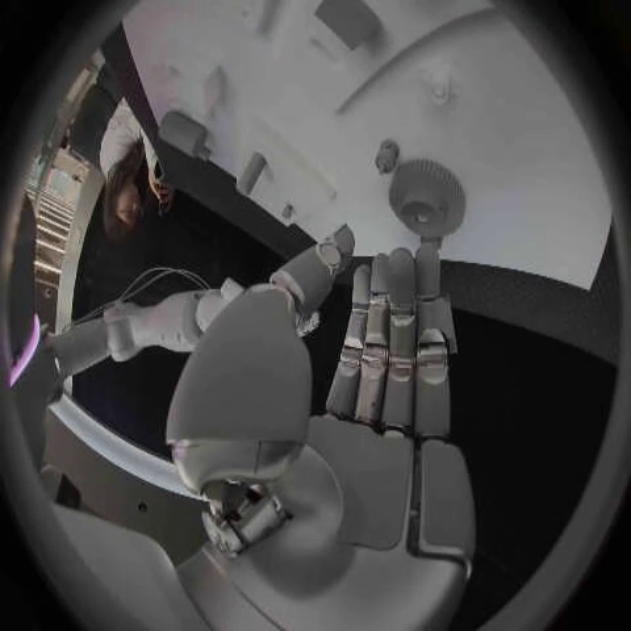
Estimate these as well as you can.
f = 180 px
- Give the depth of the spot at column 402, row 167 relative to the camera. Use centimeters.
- 10.2 cm or so.
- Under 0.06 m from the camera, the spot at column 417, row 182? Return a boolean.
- False
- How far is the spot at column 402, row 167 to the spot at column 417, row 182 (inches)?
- They're about 0.6 in apart.
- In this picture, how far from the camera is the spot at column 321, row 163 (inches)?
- Looks like 5.7 in.
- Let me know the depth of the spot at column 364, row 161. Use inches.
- Somewhere near 4.7 in.
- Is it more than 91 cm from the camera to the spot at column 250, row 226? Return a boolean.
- False
